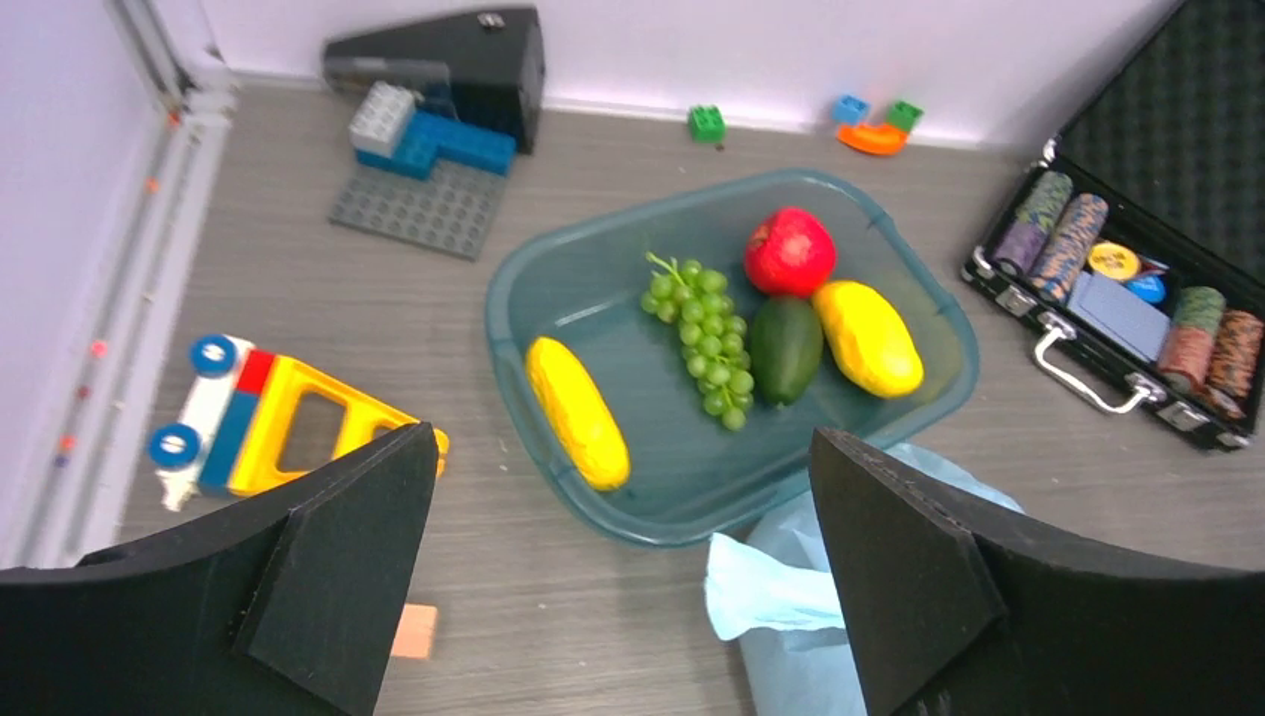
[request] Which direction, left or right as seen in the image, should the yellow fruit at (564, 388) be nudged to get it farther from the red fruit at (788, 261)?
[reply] Left.
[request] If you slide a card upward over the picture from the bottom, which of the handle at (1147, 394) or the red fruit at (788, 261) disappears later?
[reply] The red fruit.
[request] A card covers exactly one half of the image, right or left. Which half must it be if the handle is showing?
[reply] Left.
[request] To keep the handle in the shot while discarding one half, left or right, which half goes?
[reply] Left.
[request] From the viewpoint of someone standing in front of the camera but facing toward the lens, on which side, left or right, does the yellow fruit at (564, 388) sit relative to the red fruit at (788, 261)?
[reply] Right.
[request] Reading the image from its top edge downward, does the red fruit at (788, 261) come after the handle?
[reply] No.
